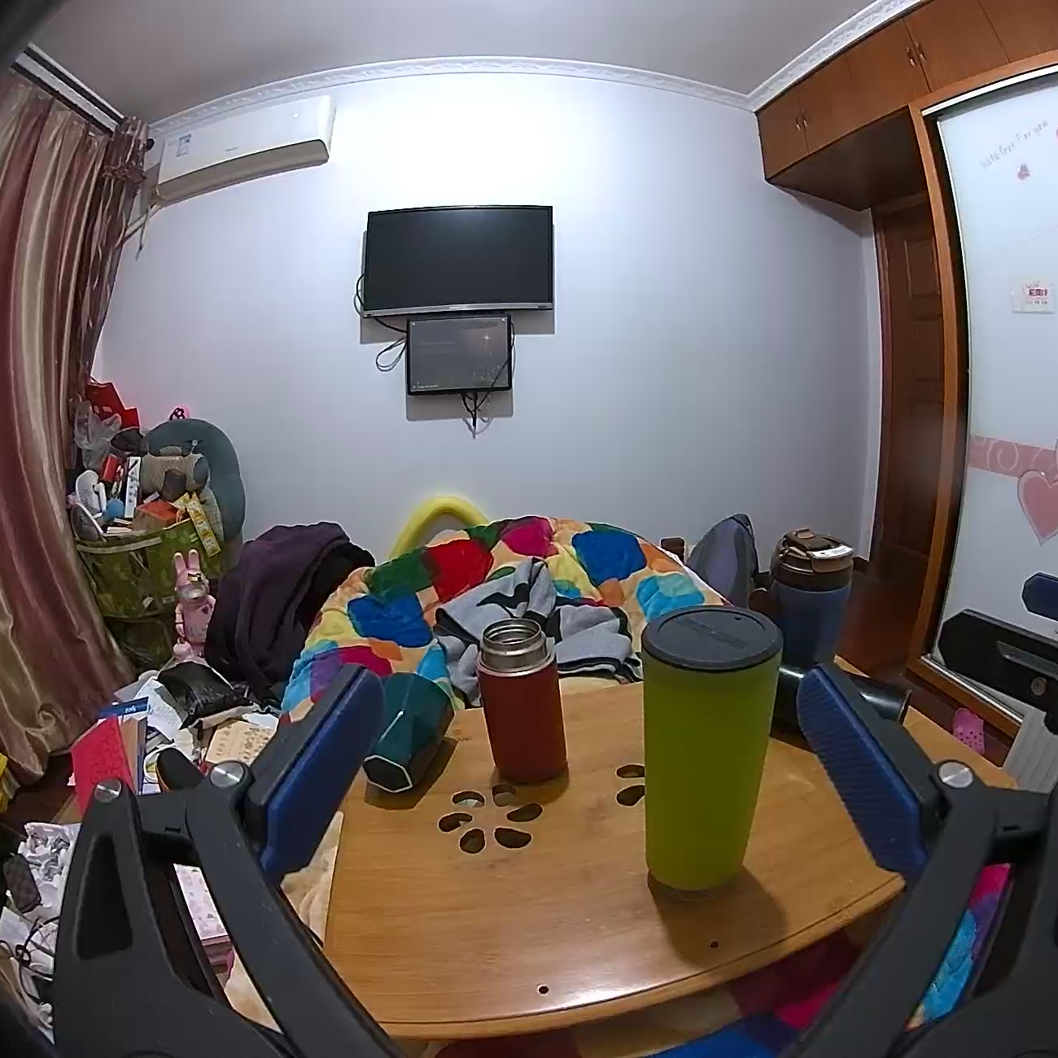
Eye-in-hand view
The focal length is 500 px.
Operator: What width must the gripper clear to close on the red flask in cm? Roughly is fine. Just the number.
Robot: 6
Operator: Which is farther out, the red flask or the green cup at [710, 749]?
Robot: red flask
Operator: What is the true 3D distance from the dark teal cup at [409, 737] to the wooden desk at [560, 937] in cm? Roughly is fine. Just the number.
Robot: 19
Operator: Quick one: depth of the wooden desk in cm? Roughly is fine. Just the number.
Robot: 22
